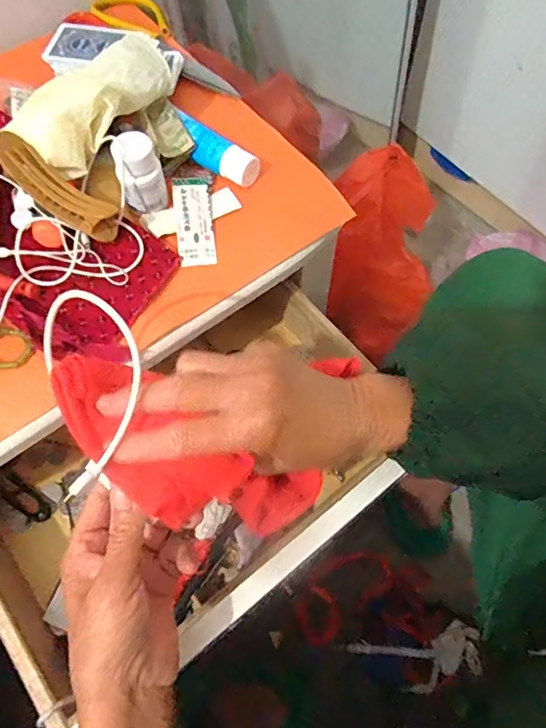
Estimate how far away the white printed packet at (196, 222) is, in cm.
43.4
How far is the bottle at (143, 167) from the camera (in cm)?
41.5
